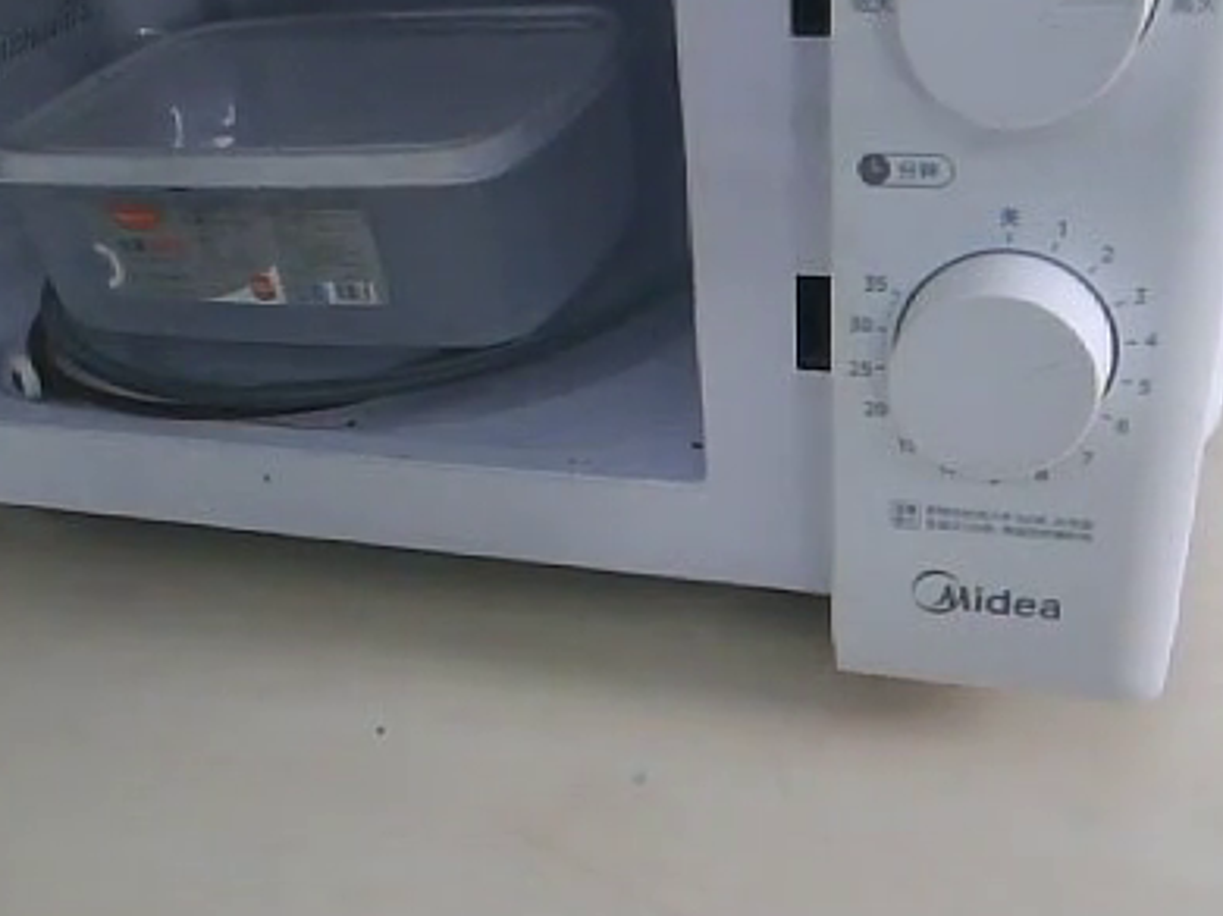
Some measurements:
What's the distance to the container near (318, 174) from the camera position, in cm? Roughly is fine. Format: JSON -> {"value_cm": 43}
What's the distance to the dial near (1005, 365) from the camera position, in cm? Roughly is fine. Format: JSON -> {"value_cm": 31}
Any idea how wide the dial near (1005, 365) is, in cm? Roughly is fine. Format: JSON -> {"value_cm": 4}
